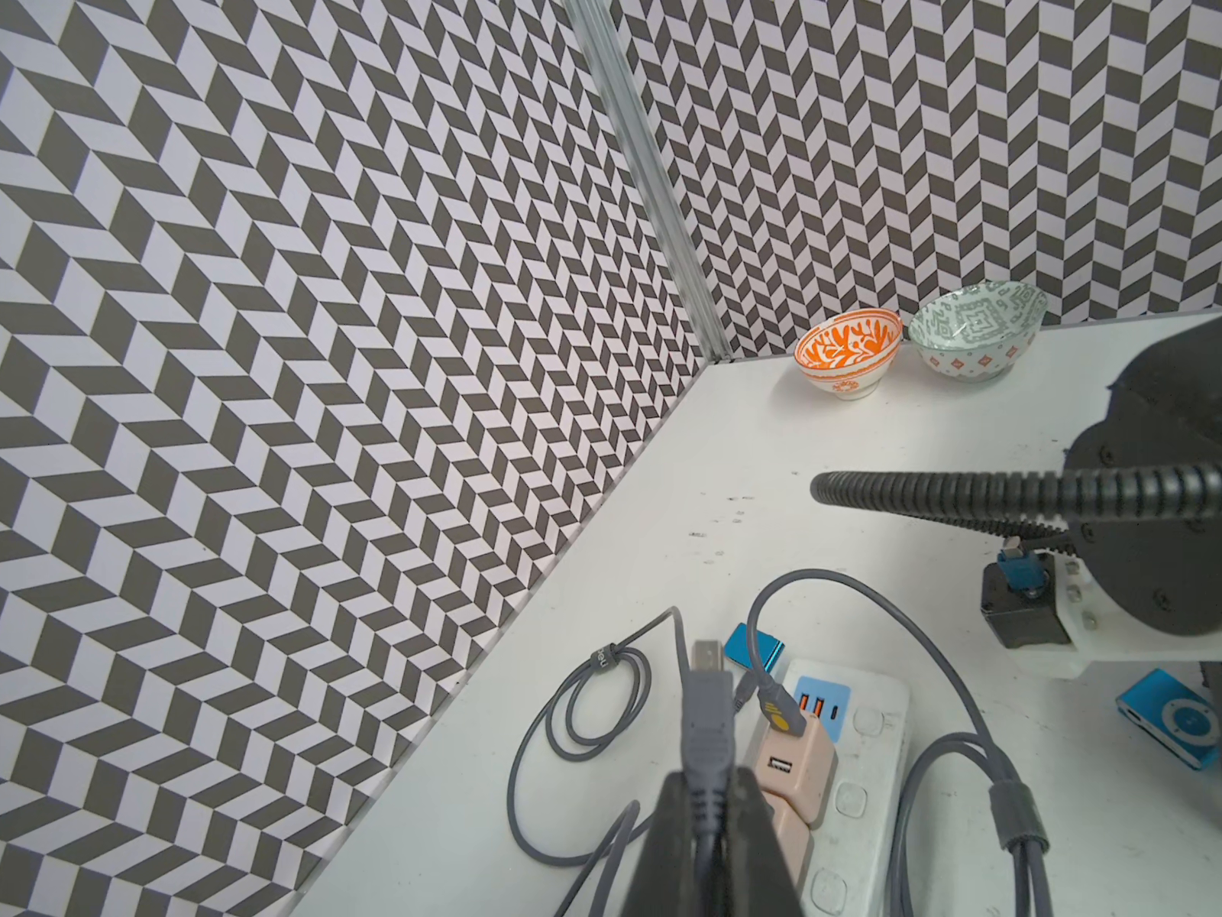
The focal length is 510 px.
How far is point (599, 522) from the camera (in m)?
0.592
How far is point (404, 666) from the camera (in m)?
0.473
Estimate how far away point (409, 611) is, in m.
0.473
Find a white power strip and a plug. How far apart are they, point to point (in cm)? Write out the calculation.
White power strip: at (850, 838), depth ~ 27.4 cm
Plug: at (794, 759), depth ~ 26.2 cm
Offset across the image ~ 5.5 cm
Depth offset = 27.4 - 26.2 = 1.2 cm
Straight-line distance = sqrt(offset across the image**2 + depth offset**2) = sqrt(5.5**2 + 1.2**2) = 5.6 cm
